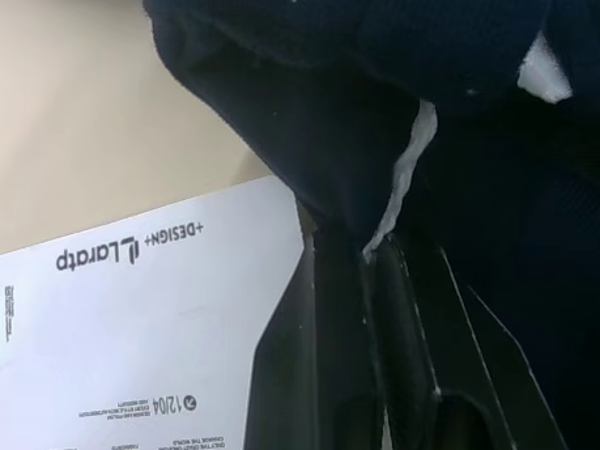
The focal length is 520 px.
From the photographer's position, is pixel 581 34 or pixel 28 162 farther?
pixel 28 162

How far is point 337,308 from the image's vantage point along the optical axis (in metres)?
0.065

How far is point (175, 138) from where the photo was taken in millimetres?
118

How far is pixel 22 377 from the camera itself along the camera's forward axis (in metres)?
0.128

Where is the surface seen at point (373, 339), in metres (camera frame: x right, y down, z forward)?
(0.009, 0.014, 0.063)

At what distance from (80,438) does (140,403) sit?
0.062ft

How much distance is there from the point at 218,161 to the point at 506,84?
0.220 ft

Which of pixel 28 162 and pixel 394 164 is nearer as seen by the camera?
pixel 394 164

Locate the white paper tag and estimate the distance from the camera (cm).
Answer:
[83, 366], 12.0 cm

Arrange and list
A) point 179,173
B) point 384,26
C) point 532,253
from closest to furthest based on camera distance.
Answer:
point 384,26 < point 532,253 < point 179,173

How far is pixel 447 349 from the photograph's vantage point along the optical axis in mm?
62

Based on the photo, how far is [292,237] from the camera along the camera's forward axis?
10.1 cm

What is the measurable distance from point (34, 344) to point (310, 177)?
0.087 meters

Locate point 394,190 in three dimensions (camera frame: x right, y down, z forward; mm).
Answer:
(15, -6, 85)

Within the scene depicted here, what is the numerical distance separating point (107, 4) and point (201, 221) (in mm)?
67

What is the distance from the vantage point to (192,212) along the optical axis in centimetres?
11.3

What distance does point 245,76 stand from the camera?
8.1cm

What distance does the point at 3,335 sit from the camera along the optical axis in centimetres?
13.3
